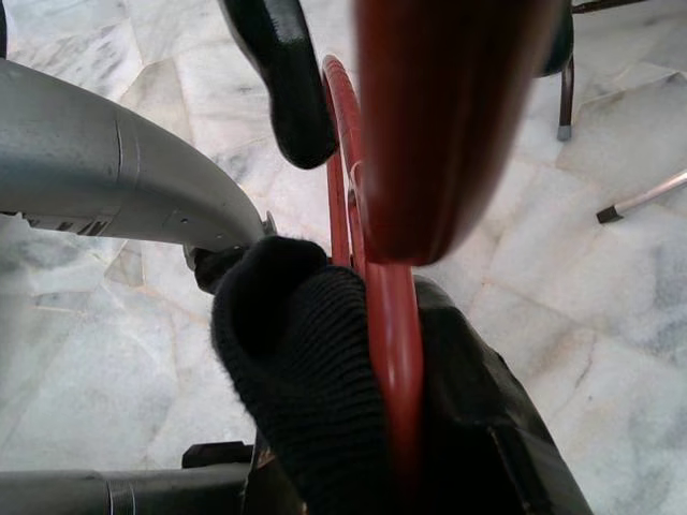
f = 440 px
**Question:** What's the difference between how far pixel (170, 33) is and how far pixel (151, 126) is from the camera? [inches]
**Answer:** approx. 34.9 in

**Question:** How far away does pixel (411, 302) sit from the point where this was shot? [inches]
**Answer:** approx. 2.7 in

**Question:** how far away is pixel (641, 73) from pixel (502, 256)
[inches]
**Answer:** approx. 20.6 in

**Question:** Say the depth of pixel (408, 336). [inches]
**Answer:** approx. 2.4 in

